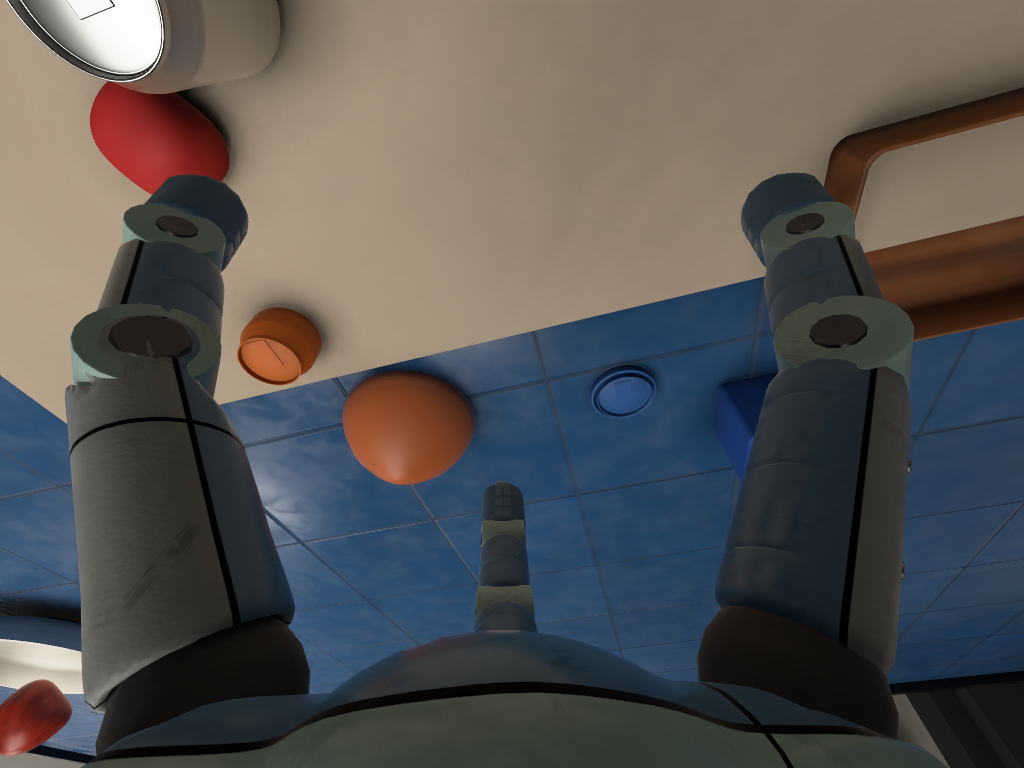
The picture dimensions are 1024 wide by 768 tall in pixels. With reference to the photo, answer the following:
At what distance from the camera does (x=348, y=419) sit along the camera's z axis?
36.7 cm

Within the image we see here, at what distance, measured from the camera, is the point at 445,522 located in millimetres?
526

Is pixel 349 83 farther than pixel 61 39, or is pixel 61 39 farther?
pixel 349 83

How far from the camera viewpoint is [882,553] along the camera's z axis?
0.156ft

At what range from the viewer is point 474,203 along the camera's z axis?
272 millimetres

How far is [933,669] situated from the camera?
3.231 feet

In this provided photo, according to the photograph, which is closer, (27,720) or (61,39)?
(61,39)

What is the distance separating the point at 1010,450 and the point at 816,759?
2.228ft

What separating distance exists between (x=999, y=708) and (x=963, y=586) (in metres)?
0.947

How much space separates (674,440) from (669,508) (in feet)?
0.417

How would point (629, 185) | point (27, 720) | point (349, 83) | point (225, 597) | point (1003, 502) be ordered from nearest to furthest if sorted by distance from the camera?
point (225, 597), point (349, 83), point (629, 185), point (1003, 502), point (27, 720)

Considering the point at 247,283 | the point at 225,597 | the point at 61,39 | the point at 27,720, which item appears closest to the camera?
the point at 225,597

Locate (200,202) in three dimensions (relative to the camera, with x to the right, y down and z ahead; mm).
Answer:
(-68, -39, 92)

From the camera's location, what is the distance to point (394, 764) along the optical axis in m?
0.023

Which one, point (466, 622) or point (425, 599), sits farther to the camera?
point (466, 622)

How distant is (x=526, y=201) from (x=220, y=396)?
0.311m

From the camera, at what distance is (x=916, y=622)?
0.790 meters

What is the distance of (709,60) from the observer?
0.748 feet

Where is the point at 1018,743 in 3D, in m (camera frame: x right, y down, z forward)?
(1.326, 0.941, 1.110)

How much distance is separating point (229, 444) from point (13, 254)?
383 millimetres

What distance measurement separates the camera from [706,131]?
0.250 metres

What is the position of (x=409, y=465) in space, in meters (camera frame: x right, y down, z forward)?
(-0.085, 0.067, 0.350)

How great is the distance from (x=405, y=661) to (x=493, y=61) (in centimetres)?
27.3
